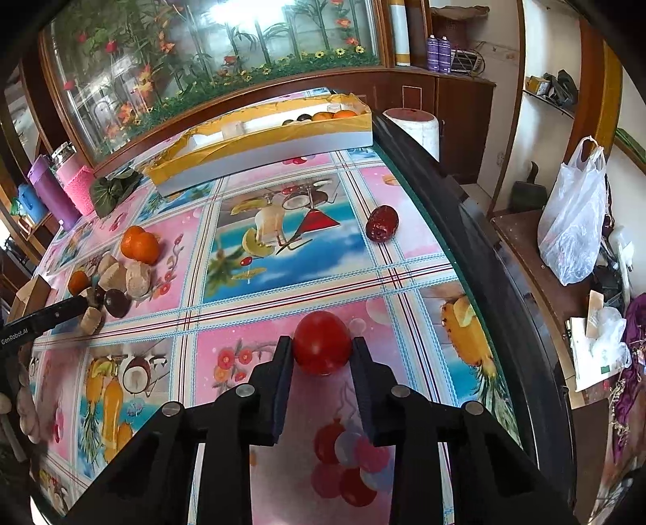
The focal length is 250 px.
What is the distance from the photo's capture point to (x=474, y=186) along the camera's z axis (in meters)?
1.33

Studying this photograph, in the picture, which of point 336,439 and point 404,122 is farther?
point 404,122

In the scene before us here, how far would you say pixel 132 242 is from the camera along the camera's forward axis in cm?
19.3

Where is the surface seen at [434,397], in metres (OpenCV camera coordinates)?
(0.058, 0.060, 0.105)

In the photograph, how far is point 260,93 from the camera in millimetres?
919

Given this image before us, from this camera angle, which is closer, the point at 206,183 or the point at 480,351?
the point at 480,351

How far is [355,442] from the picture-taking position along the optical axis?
0.10 metres

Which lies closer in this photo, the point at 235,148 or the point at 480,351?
the point at 480,351

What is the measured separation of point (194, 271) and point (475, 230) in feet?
0.74

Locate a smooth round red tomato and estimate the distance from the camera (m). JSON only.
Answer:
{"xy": [322, 341], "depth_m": 0.109}

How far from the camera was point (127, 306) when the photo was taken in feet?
0.57

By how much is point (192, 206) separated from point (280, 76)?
3.710ft

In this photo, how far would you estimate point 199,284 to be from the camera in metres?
0.18

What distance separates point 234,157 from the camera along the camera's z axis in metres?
0.25

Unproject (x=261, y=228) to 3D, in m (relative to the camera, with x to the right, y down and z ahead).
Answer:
(-0.048, -0.042, 0.202)

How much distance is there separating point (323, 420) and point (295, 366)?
0.03 metres

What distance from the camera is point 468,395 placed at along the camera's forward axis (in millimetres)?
101

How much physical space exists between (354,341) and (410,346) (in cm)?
3.4

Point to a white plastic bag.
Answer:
(575, 225)
